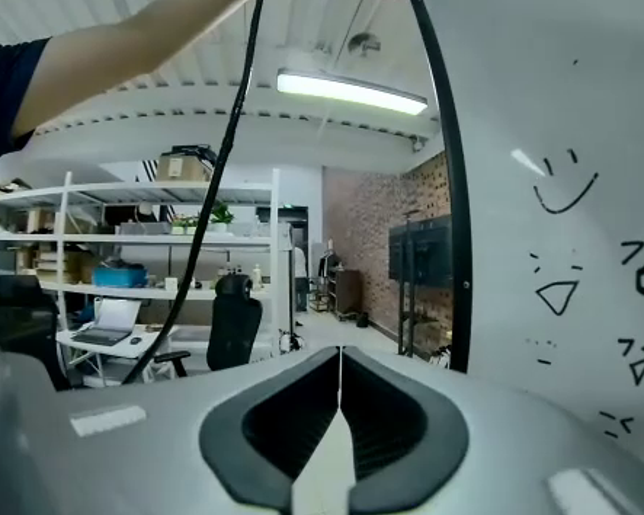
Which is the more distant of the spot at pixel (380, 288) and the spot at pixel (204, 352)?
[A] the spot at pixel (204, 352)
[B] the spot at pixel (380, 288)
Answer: B
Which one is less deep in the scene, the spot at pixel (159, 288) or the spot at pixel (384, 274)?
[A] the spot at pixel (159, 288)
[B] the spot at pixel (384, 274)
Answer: A
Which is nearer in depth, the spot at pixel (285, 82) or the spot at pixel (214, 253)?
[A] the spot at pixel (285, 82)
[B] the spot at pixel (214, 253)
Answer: A
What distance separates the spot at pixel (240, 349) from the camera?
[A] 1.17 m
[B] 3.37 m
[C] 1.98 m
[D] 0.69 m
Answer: A
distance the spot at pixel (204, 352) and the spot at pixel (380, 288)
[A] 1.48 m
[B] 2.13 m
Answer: B
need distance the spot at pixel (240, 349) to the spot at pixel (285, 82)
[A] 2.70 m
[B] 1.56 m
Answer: B
